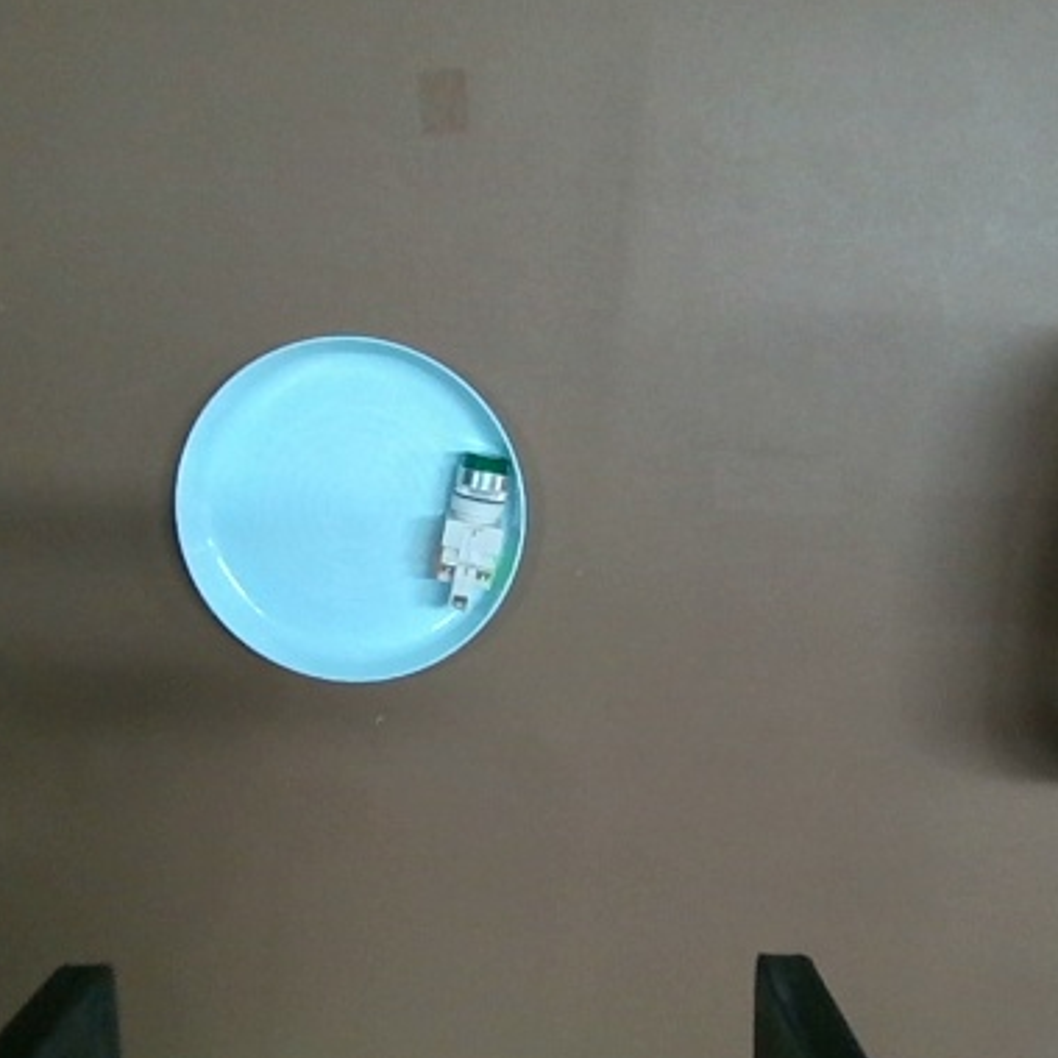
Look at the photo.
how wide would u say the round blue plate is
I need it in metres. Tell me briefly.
The physical width of the round blue plate comes out to 0.185 metres.
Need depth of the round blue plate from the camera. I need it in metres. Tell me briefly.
From the viewpoint of this photo, the round blue plate is 0.578 metres away.
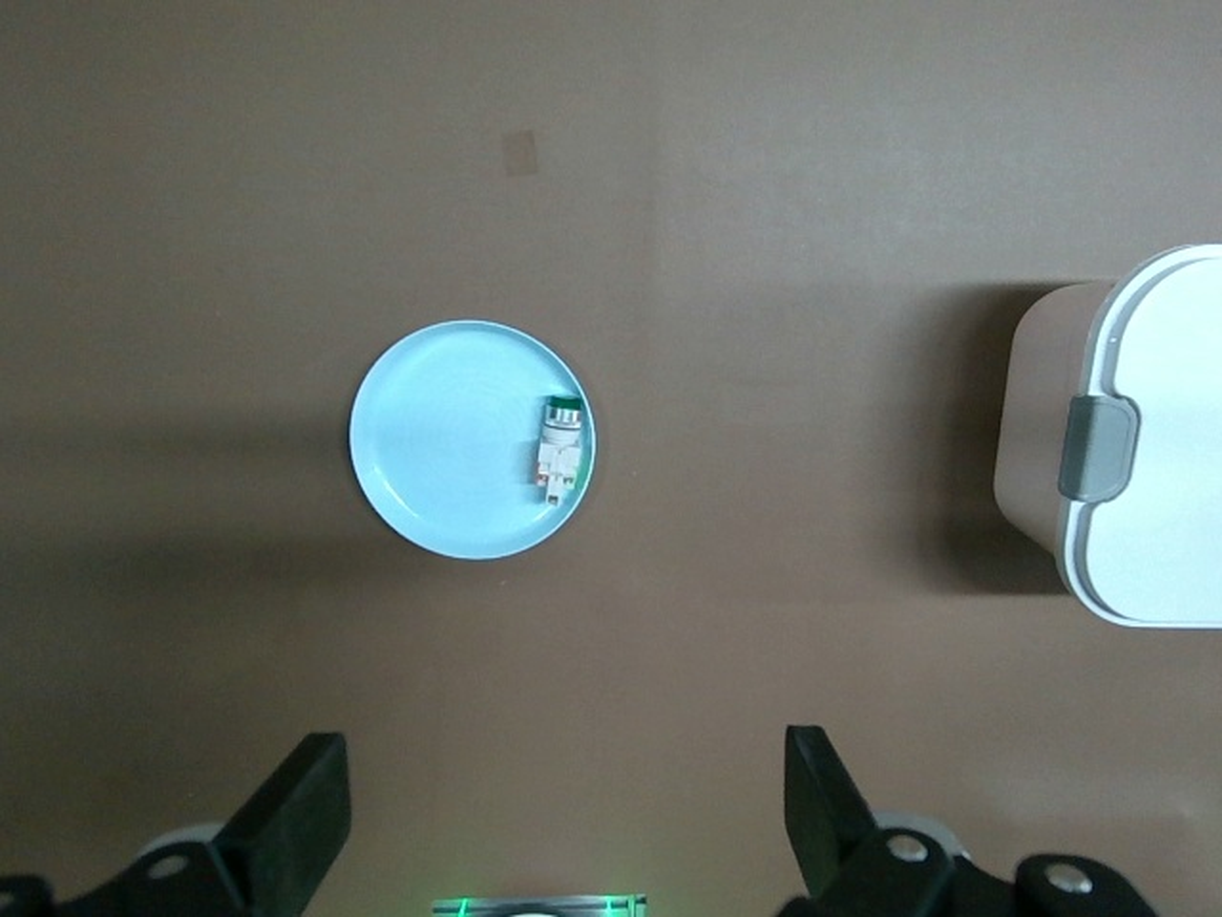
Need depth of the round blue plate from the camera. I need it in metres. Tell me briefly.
From the viewpoint of this photo, the round blue plate is 0.569 metres away.
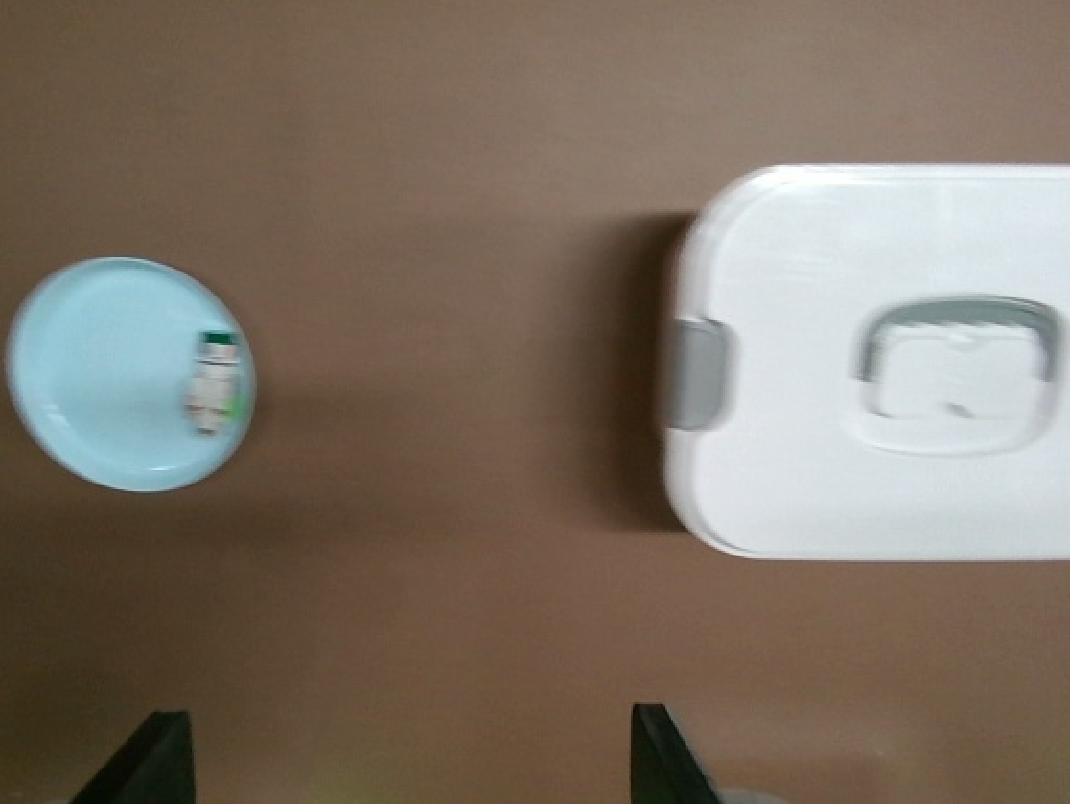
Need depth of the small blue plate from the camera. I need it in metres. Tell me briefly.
From the viewpoint of this photo, the small blue plate is 0.587 metres away.
